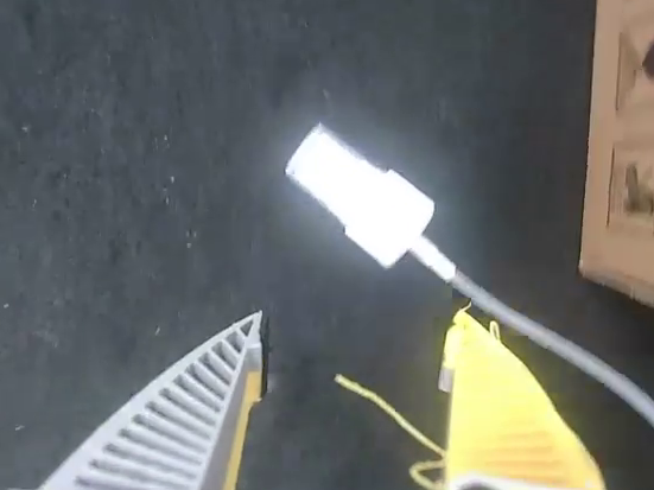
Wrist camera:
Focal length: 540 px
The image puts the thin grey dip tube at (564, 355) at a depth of eighteen centimetres.
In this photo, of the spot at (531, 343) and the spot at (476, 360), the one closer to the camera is the spot at (476, 360).
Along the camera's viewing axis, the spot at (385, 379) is eighteen centimetres out.
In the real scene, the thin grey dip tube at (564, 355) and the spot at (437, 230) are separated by six centimetres, point to point.
